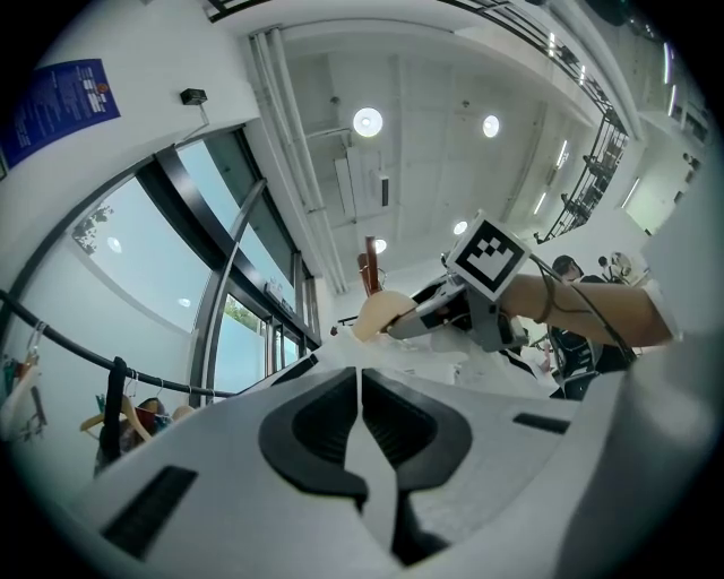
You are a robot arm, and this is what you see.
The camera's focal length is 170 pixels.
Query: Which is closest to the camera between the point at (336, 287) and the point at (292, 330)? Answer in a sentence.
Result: In the depth comparison of the point at (336, 287) and the point at (292, 330), the closer one is the point at (292, 330).
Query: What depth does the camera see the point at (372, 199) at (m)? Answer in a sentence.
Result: In this image, the depth of the point at (372, 199) is roughly 4.01 m.
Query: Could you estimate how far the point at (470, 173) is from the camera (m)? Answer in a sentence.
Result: The range from the camera to the point at (470, 173) is 3.83 m.
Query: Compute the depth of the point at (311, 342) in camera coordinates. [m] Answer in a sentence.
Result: The point at (311, 342) lies at roughly 2.96 m from the camera.
